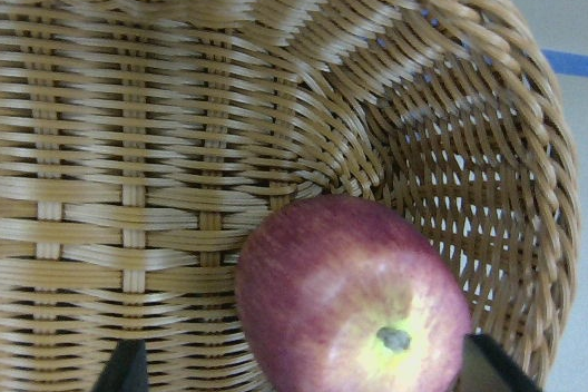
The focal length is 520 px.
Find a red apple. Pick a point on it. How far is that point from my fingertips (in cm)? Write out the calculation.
Where the fingertips would meet: at (300, 348), depth ≈ 16.0 cm
Red apple: at (353, 311), depth ≈ 15.5 cm
Ahead = object depth - fingertip depth = 15.5 - 16.0 = -0.5 cm
Right of the fingertips ≈ 1.5 cm
Down from the fingertips ≈ -1.3 cm
Straight-line distance = √(ahead² + right² + down²) = √((-0.5)² + 1.5² + (-1.3)²) = 2.0 cm
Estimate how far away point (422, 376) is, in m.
0.160
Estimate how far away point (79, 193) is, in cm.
19.8
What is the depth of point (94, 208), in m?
0.200
